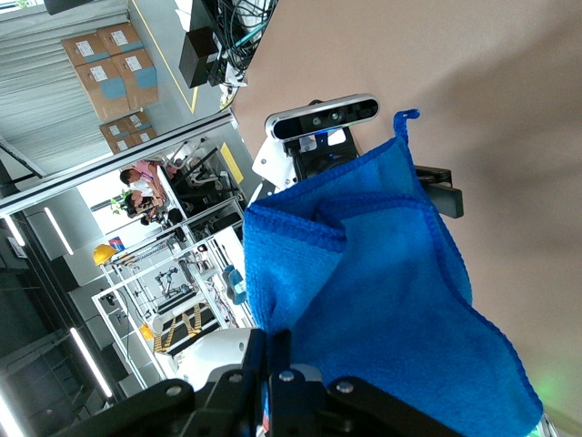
What is the true 3D distance from the surface at x=450, y=75 to the surface at x=389, y=211? Answer in inches. Roughly is fine. Leave out the unit. 17
please estimate depth for the towel seen at x=381, y=301
Answer in inches. Roughly is fine. Leave out the unit. 7
